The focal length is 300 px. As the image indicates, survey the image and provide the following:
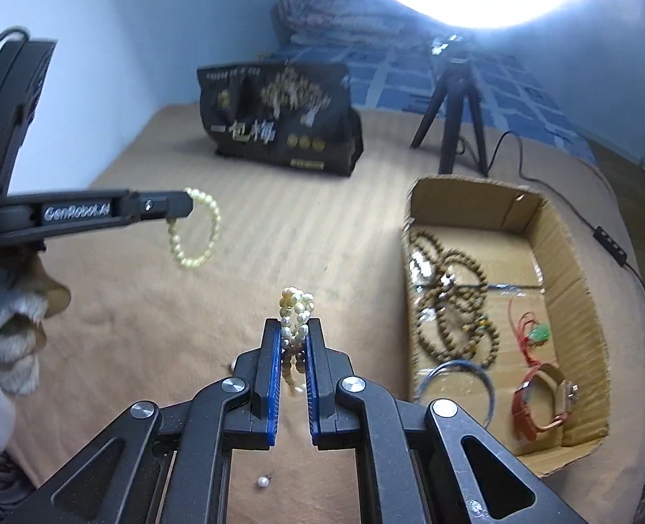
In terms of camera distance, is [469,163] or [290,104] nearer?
[290,104]

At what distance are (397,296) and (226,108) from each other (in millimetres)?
330

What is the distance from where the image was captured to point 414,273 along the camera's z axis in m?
0.27

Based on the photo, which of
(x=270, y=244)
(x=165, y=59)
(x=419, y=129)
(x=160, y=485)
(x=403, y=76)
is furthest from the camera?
(x=403, y=76)

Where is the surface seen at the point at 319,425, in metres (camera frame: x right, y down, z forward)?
(0.000, 0.043, 0.069)

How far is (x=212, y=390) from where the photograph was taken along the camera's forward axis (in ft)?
0.24

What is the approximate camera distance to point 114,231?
0.34 metres

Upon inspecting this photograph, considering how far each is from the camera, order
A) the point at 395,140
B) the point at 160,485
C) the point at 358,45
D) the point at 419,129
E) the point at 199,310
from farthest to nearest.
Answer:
the point at 358,45 → the point at 395,140 → the point at 419,129 → the point at 199,310 → the point at 160,485

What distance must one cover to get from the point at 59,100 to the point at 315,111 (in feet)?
1.51

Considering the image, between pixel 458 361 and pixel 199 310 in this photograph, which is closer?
pixel 458 361

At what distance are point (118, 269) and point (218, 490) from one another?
0.34 meters

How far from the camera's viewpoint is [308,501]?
0.17m

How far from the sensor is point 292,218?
32.9 centimetres

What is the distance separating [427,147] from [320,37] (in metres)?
0.77

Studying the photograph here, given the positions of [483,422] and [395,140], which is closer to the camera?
[483,422]

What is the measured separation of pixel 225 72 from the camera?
32.2 centimetres

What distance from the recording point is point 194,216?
343 millimetres

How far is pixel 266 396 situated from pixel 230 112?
39.4cm

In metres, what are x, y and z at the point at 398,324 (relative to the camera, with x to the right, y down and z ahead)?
(0.065, 0.053, 0.246)

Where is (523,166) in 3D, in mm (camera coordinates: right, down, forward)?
(324, -145, 374)

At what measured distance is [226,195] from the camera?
0.36 metres

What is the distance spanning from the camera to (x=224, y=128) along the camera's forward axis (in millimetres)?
378

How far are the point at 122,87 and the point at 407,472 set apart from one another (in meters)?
0.69
